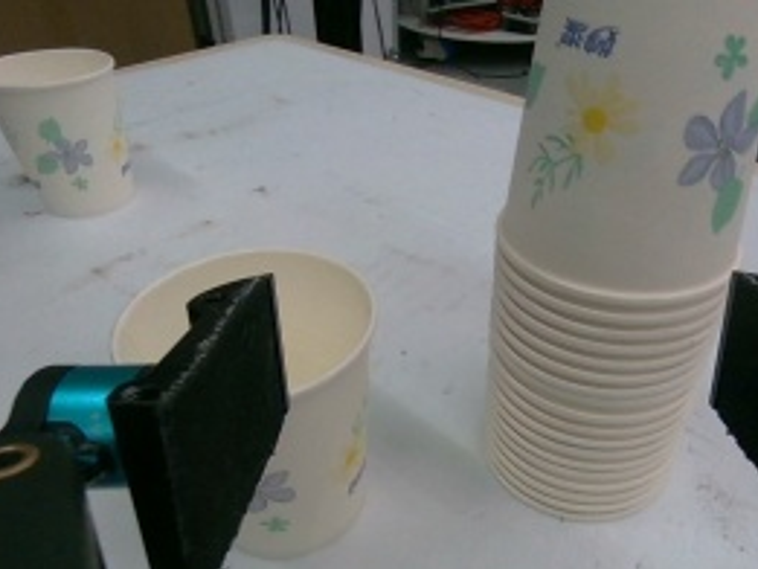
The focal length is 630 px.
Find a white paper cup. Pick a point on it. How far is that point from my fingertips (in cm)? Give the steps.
Where the fingertips would meet: pixel (499, 384), depth ≈ 11.2 cm
White paper cup: pixel (45, 91), depth ≈ 33.4 cm
Forward = object depth − fingertip depth = 33.4 − 11.2 = 22.2 cm
Right of the fingertips ≈ -22.5 cm
Down from the fingertips ≈ -14.3 cm
Total distance = √(forward² + right² + down²) = √(22.2² + (-22.5)² + (-14.3)²) = 34.7 cm
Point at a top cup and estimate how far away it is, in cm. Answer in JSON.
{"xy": [651, 71], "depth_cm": 13.4}
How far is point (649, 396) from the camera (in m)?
0.186
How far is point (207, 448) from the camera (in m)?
0.083
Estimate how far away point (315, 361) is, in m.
0.219
